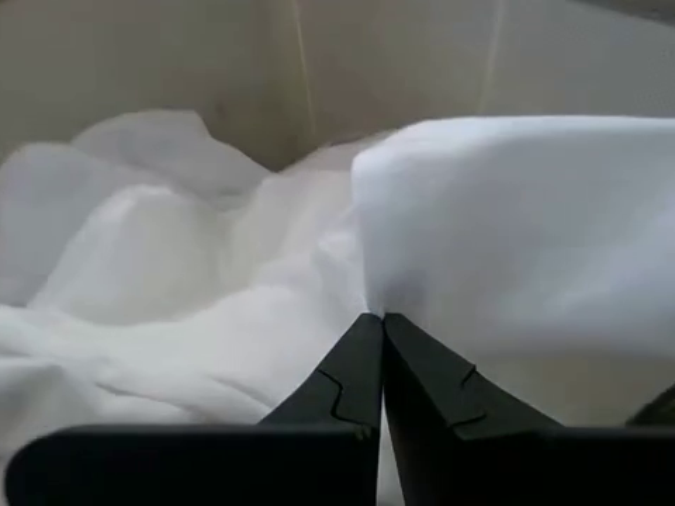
### If you measured straight from the surface at (245, 128) to the surface at (251, 132) with a ruler, what would you get? (in inches)
0.2 in.

### Could you estimate how far the surface at (166, 24) is from the camera? (in inches)
9.2 in.

### Distance, the surface at (166, 24) to the surface at (55, 173)? (in inches)
3.7 in.

### Check whether the distance from the camera to the surface at (245, 128) is below 7.4 in.
No.

### i need the depth for the surface at (55, 173)
(in inches)
8.5 in.

### camera to the surface at (251, 132) distance pls
(in inches)
11.9 in.

### What's the distance to the surface at (395, 309) from the camera position? (in inches)
4.5 in.

